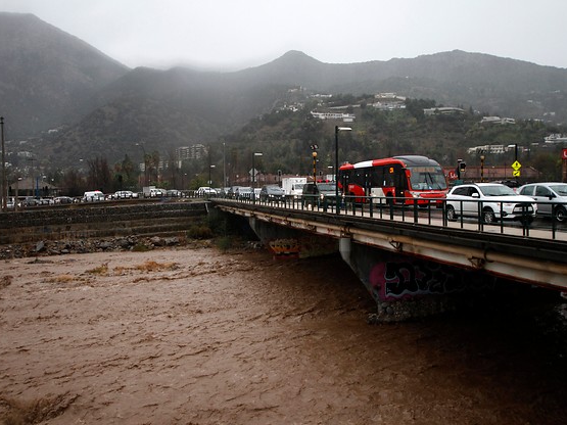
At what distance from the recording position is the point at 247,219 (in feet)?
152

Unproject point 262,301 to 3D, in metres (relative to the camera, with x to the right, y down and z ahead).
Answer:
(-1.01, 4.20, 22.40)

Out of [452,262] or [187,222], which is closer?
[452,262]

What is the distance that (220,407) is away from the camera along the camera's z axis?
11574 millimetres

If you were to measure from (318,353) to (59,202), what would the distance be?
64881 mm

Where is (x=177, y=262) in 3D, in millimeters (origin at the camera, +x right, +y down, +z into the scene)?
(-8052, 3757, 35953)

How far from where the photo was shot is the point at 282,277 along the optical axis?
92.9ft

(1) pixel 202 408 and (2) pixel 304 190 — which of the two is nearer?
(1) pixel 202 408

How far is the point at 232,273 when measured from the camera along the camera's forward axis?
100 ft

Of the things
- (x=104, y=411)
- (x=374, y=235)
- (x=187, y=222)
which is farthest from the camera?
(x=187, y=222)

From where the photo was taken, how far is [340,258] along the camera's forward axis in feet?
102

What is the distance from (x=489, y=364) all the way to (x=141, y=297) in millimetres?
16680

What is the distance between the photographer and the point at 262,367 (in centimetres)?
1411

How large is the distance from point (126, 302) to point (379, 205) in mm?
13056

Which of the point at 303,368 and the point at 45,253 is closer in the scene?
the point at 303,368

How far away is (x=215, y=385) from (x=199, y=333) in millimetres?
4988

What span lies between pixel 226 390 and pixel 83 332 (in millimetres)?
8376

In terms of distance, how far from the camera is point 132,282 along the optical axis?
28.2 m

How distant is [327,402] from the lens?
1176cm

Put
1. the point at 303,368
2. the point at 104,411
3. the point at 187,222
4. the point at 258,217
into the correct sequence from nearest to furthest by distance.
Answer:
the point at 104,411 → the point at 303,368 → the point at 258,217 → the point at 187,222

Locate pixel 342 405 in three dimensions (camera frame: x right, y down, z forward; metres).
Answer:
(1.42, 4.64, 11.56)

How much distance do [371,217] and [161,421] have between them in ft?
34.0

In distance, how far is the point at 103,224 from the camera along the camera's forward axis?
167 ft
